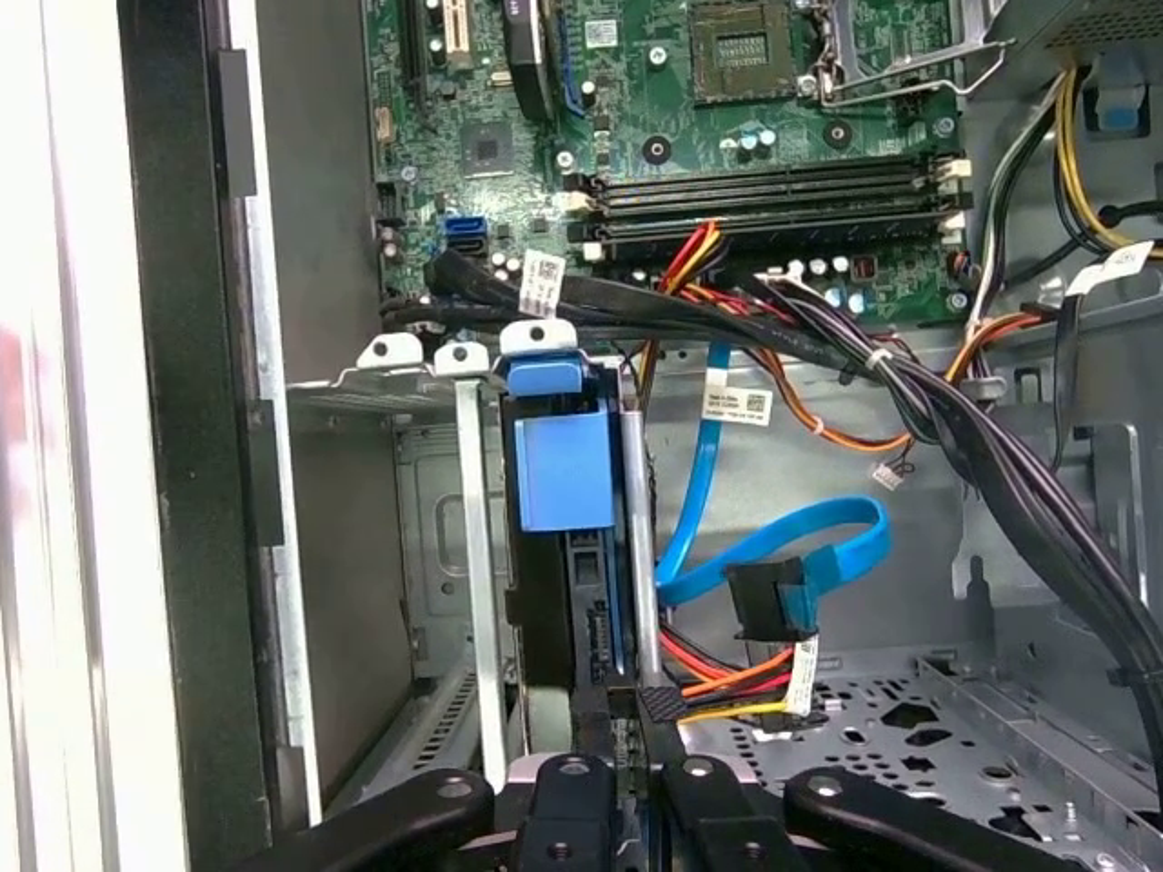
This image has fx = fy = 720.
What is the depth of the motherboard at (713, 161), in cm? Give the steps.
Real size ≈ 23.9 cm
Edge pixels: (375, 161), (964, 161)
Apparent size = 964 - 375 = 589 px
Depth = focal length × real size / apparent size = 720 × 23.9 / 589 = 29.2 cm
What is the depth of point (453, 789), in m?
0.105
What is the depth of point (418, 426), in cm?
32.1
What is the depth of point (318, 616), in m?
0.210
